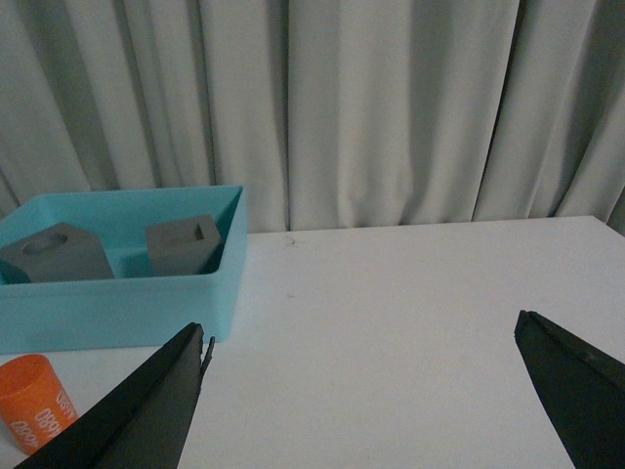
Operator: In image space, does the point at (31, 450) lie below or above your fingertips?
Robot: below
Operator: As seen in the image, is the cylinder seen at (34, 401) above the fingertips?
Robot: no
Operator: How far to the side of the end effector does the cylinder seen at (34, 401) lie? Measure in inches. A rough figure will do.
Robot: 9 inches to the left
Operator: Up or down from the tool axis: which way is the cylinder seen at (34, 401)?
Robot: down
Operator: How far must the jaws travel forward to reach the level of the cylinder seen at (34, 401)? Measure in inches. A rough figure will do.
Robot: 5 inches
